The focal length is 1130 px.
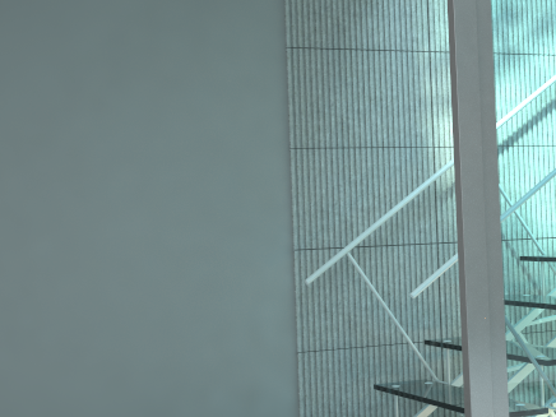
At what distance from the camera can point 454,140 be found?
251 centimetres

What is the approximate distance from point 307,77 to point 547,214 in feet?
6.78

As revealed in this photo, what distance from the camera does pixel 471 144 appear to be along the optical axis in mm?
2506

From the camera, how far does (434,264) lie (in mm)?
4715

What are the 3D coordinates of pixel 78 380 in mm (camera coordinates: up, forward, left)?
(-627, 4168, 728)

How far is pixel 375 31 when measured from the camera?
4640 mm

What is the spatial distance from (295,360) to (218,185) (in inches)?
29.8

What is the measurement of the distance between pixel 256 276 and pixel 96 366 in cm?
71

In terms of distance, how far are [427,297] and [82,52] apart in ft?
5.67

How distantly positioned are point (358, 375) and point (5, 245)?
1.50 meters

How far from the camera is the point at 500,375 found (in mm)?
2529

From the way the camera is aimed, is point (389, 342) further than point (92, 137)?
Yes

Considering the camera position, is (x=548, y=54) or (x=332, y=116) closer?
(x=548, y=54)

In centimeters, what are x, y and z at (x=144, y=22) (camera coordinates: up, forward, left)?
(71, 429, 51)

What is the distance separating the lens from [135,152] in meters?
4.27

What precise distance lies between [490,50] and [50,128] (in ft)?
6.82

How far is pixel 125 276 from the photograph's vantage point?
4240 mm

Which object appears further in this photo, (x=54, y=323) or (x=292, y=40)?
(x=292, y=40)

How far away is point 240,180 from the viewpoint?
4.42 meters

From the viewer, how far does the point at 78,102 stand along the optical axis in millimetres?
4187

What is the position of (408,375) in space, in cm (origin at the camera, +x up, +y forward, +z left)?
(-69, 467, -54)

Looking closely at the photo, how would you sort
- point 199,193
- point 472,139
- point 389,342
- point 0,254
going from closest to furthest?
point 472,139, point 0,254, point 199,193, point 389,342

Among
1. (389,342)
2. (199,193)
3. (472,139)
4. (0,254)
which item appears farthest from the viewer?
(389,342)
